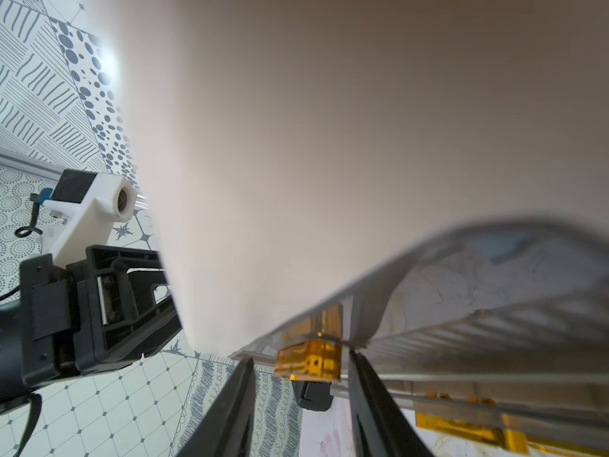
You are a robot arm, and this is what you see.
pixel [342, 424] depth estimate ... 16.7 inches
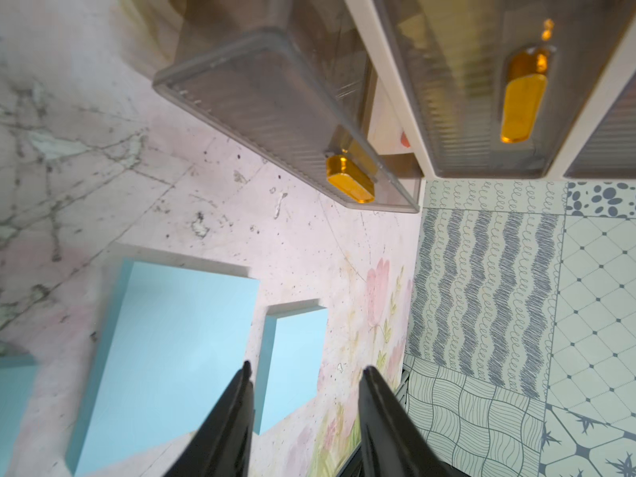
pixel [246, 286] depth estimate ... 6.4 inches
